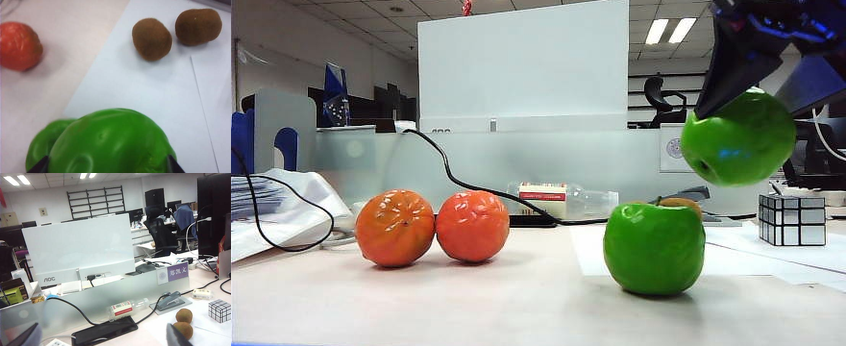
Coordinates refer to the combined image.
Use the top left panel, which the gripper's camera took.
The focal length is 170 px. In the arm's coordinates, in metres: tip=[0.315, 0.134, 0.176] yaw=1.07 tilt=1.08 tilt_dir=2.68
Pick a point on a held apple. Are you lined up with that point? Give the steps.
Held apple: at (110, 148)
Going straight down, the gripper lands at: (108, 158)
Error right in the picture ≈ 0.004 m
Error up in the picture ≈ 0.001 m
Picture right, in the arm's axes = (cos(yaw), sin(yaw)) = (cos(1.07), sin(1.07)) = (0.480, 0.877)
Picture up, in the arm's axes = (-sin(yaw), cos(yaw)) = (-0.877, 0.480)
Move = error right × picture right + error up × picture up = 0.004 × (0.480, 0.877) + 0.001 × (-0.877, 0.480) = (0.001, 0.004) m
Goal = tip + move = (0.315, 0.134) + (0.001, 0.004) = (0.316, 0.138) m
Length of the move = √(0.001² + 0.004²) = 0.004 m
Lined up (within 0.02 m)? 0.004 < 0.02, so yes
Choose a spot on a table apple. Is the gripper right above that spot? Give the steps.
Table apple: at (42, 143)
Going straight down, the gripper lands at: (108, 158)
Error right in the picture ≈ -0.083 m
Error up in the picture ≈ 0.026 m
Picture right, in the arm's axes = (cos(yaw), sin(yaw)) = (cos(1.07), sin(1.07)) = (0.480, 0.877)
Picture up, in the arm's axes = (-sin(yaw), cos(yaw)) = (-0.877, 0.480)
Move = error right × picture right + error up × picture up = -0.083 × (0.480, 0.877) + 0.026 × (-0.877, 0.480) = (-0.063, -0.060) m
Goal = tip + move = (0.315, 0.134) + (-0.063, -0.060) = (0.252, 0.074) m
Length of the move = √((-0.063)² + (-0.060)²) = 0.087 m
Lined up (within 0.02 m)? 0.087 ≥ 0.02, so no
